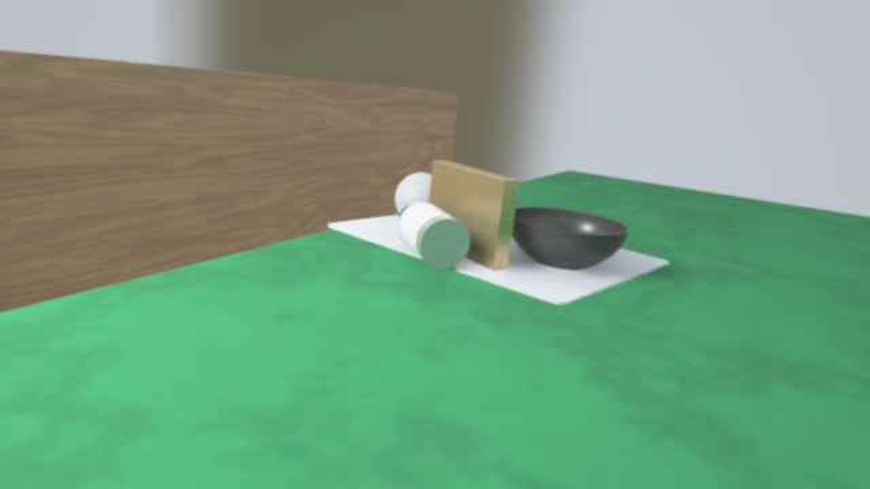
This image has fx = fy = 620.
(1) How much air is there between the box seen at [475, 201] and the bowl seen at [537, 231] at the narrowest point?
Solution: roughly 1.9 cm
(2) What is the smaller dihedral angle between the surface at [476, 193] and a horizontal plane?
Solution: roughly 90 deg
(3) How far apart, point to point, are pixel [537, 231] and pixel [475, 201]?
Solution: roughly 7.2 cm
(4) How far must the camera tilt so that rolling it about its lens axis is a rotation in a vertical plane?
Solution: roughly 14 deg
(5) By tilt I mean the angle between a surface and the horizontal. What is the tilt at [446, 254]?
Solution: roughly 90 deg
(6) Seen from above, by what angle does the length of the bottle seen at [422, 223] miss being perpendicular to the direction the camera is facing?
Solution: roughly 71 deg
